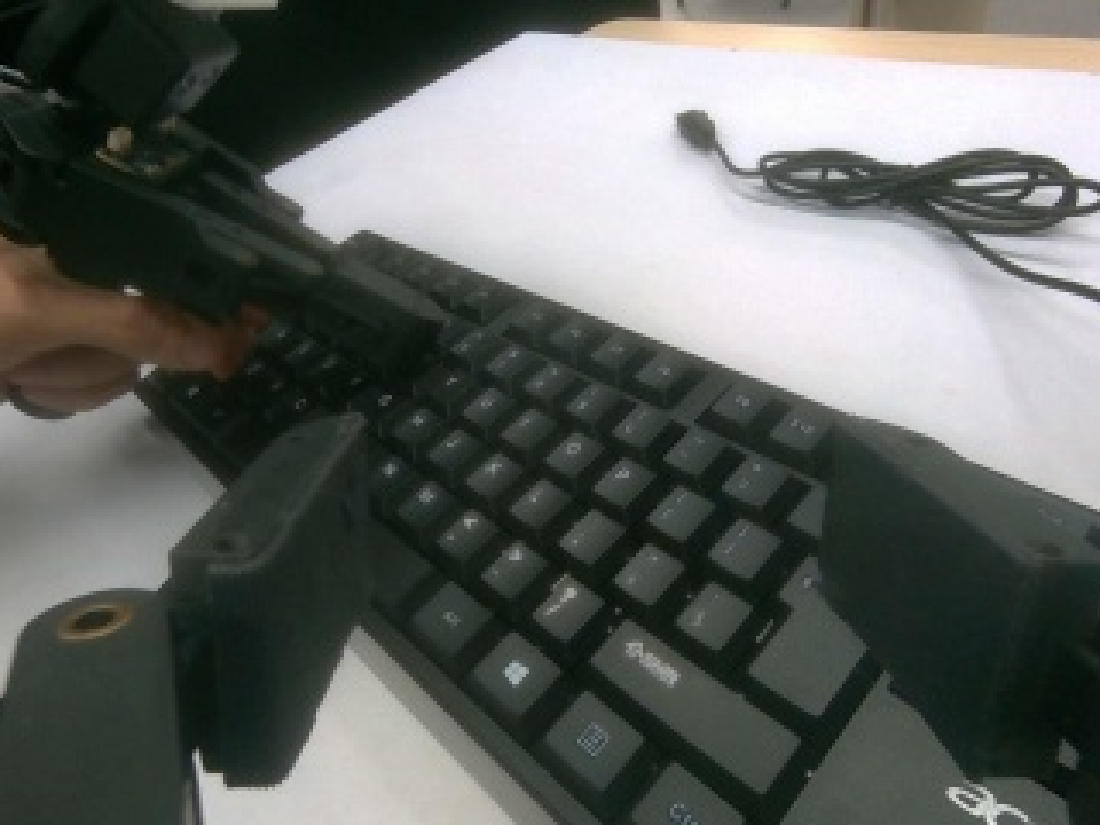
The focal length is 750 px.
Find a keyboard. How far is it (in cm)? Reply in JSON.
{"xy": [603, 613], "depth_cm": 17.7}
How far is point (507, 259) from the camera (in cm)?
34.6
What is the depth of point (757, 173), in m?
0.334
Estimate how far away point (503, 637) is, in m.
0.180
